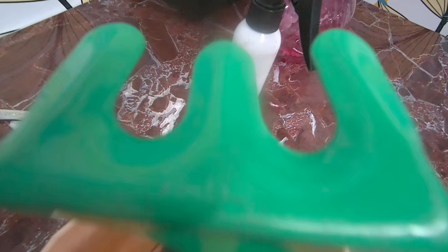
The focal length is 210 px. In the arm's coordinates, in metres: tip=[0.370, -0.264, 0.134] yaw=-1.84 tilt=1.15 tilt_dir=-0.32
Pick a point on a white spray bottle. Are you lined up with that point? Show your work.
White spray bottle: pixel (258, 46)
Going straight down, the gripper lands at: (196, 248)
Offset right in the picture: about 0.048 m
Offset up in the picture: about 0.139 m
Picture right, in the arm's axes = (cos(yaw), sin(yaw)) = (cos(-1.84), sin(-1.84)) = (-0.266, -0.964)
Picture up, in the arm's axes = (-sin(yaw), cos(yaw)) = (0.964, -0.266)
Move = offset right * picture right + offset up * picture up = 0.048 * (-0.266, -0.964) + 0.139 * (0.964, -0.266) = (0.121, -0.083) m
New position = tip + move = (0.370, -0.264) + (0.121, -0.083) = (0.491, -0.347) m
Distance to move = sqrt(0.121^2 + (-0.083)^2) = 0.147 m
Lined up (within 0.02 m)? 0.147 >= 0.02, so no
